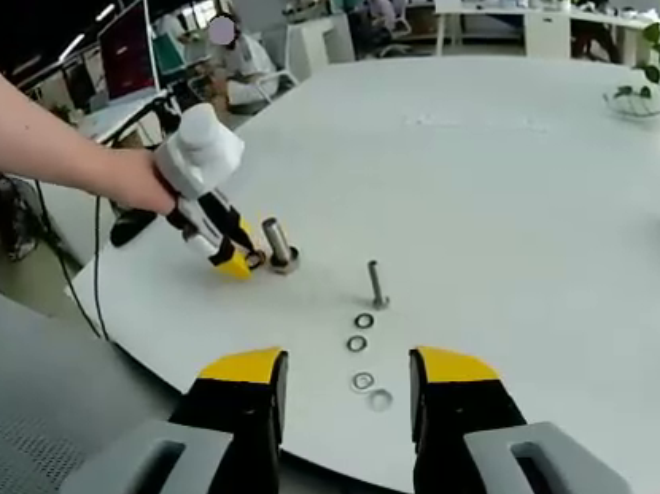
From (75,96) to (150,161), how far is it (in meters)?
5.562

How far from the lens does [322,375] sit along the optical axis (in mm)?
290

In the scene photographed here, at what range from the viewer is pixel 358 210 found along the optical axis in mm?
455

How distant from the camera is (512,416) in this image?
0.217ft

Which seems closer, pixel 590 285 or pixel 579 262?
pixel 590 285

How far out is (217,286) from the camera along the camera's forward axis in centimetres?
40.9

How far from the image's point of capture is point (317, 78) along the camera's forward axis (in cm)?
106.3

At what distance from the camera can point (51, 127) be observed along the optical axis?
202 millimetres

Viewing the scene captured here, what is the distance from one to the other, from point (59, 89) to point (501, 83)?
580.2cm

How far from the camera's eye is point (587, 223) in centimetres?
32.5

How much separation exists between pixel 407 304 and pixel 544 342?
14.0 centimetres

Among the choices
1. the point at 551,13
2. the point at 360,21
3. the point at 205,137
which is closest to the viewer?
the point at 205,137

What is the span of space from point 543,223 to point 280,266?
0.321m

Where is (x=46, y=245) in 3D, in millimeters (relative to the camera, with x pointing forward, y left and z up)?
(2501, 2839, -104)

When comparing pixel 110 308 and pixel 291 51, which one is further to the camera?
pixel 291 51

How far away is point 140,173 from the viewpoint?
284 mm

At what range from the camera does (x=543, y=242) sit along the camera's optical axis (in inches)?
12.96

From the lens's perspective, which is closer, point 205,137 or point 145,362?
point 205,137

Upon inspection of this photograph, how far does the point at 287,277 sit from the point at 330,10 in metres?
4.381

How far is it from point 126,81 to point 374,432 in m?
0.928

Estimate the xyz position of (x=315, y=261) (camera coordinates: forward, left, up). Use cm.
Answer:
(40.2, 1.7, -1.7)

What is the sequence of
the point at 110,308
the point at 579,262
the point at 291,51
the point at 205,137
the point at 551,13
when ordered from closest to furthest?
the point at 205,137, the point at 579,262, the point at 110,308, the point at 551,13, the point at 291,51

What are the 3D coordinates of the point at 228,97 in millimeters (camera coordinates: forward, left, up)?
(2376, 811, 1156)
